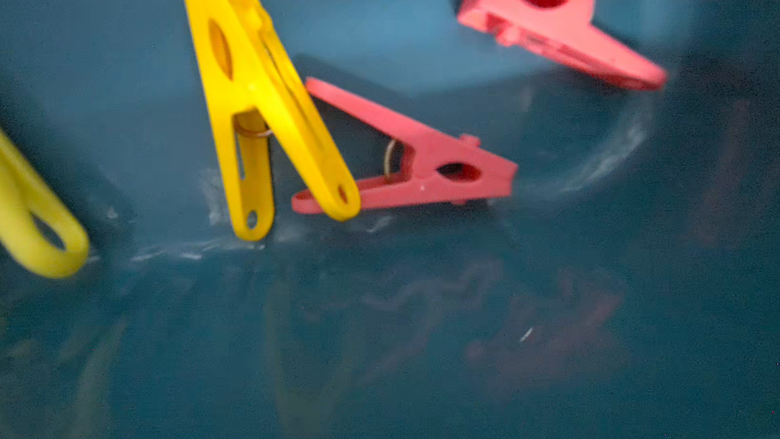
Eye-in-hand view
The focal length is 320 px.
If my eyes are on the red clothespin at (450, 170) and I'm where the camera is, should I glance left or right to spot the yellow clothespin at (259, 100)?
Answer:
Left.
If the image were rotated 180 degrees, which side would the yellow clothespin at (259, 100) be on, left or right?
Answer:
Right.
If you cropped rows off the top of the photo one at a time, which of the yellow clothespin at (259, 100) or the red clothespin at (450, 170) would disappear first?
Answer:
The yellow clothespin.
In pixel coordinates where y counts downward from the top row, which of the yellow clothespin at (259, 100) or the red clothespin at (450, 170) has the larger y value?
Answer:
The red clothespin.
